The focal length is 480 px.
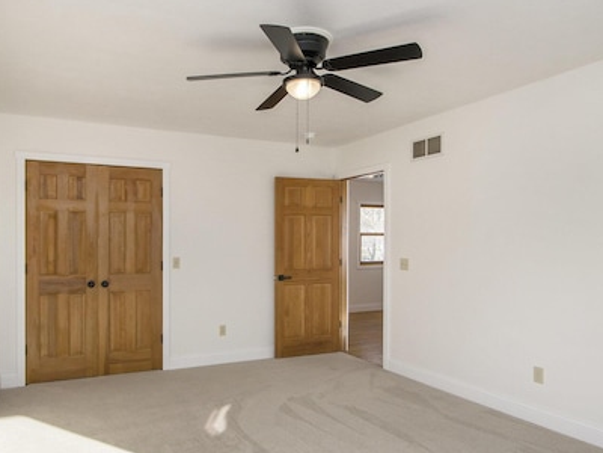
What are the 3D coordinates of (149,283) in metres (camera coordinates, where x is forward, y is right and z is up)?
(4.92, -1.61, -0.60)

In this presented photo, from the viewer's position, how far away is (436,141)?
461cm

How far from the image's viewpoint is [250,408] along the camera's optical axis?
3.78 m

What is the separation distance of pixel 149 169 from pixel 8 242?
60.2 inches

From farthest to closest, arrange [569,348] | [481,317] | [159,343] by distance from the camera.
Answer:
[159,343]
[481,317]
[569,348]

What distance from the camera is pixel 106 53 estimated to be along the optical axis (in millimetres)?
3047

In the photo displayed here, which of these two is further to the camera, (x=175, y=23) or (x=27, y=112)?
(x=27, y=112)

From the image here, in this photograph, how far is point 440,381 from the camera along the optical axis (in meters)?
4.42

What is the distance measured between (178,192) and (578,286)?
12.3 feet

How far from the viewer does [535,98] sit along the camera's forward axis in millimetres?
3758

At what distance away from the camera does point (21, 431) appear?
3183mm

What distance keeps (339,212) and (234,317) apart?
1.83 metres

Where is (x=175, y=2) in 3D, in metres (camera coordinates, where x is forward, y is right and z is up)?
(2.45, -0.64, 1.13)

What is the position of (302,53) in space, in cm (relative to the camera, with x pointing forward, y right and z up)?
(247, 0, 87)

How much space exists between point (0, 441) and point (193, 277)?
2461 millimetres

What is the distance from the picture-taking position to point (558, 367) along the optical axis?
352 cm

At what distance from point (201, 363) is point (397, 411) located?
2294 mm

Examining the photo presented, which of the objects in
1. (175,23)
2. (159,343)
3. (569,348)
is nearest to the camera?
(175,23)

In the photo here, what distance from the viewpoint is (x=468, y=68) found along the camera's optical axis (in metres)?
3.44

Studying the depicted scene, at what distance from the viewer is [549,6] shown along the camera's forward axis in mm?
2620

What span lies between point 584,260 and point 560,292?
0.29 metres

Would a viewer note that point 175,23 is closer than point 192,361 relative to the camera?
Yes

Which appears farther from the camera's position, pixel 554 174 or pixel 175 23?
pixel 554 174
